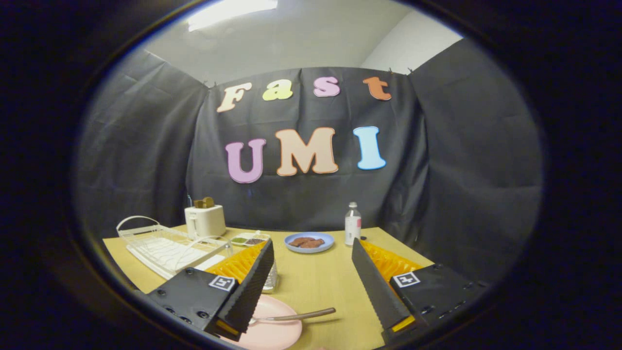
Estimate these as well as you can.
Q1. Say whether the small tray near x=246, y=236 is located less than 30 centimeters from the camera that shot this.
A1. No

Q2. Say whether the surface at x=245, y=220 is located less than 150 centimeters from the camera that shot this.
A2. Yes

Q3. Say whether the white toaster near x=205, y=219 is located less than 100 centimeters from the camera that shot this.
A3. Yes

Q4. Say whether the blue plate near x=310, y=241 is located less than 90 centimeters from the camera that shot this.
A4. Yes

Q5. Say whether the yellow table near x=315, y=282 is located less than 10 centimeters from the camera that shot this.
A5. No

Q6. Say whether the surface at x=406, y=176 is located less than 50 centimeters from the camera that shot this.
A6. No

